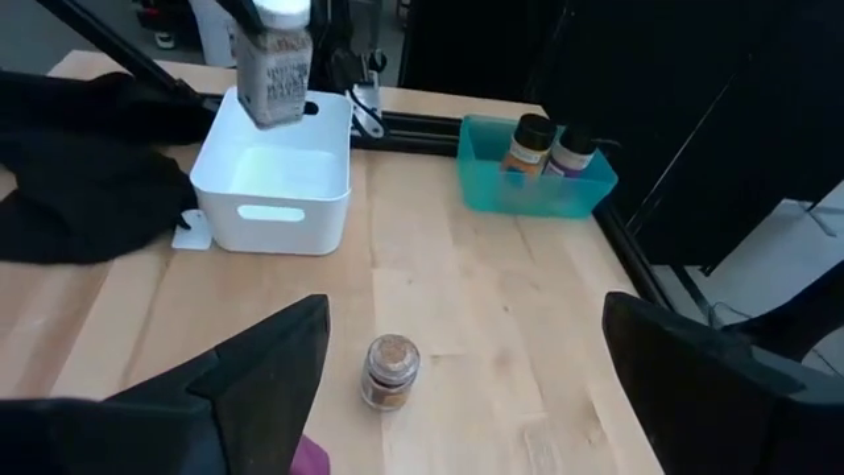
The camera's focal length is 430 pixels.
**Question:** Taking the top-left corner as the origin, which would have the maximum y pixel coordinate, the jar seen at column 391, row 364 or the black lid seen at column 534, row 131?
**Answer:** the jar

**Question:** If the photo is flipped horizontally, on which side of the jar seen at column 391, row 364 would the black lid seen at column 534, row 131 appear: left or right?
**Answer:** left

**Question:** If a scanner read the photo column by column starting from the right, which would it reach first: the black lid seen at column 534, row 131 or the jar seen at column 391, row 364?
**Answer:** the black lid

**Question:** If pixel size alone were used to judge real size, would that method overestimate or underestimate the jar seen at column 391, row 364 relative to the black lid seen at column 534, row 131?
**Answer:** overestimate

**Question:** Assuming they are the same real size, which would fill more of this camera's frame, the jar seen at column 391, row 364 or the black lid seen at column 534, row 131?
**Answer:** the jar

